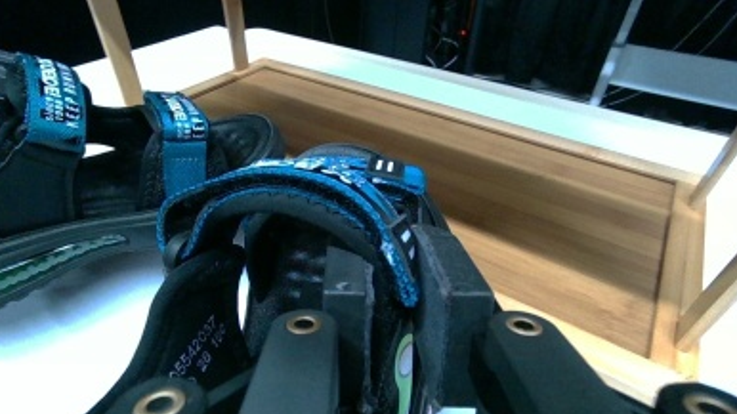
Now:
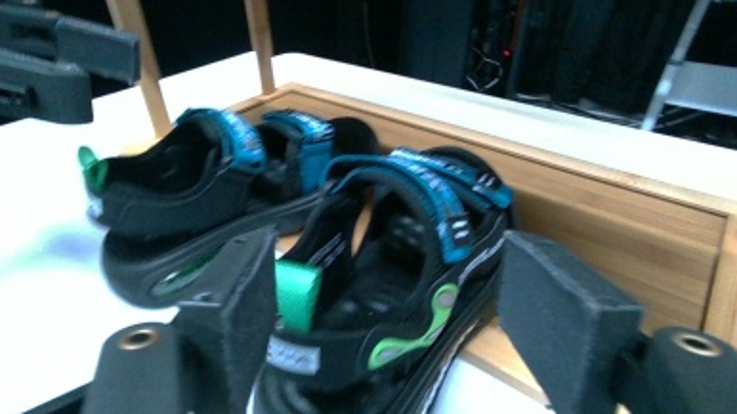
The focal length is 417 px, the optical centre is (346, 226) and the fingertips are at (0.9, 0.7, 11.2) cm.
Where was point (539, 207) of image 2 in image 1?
[517, 178]
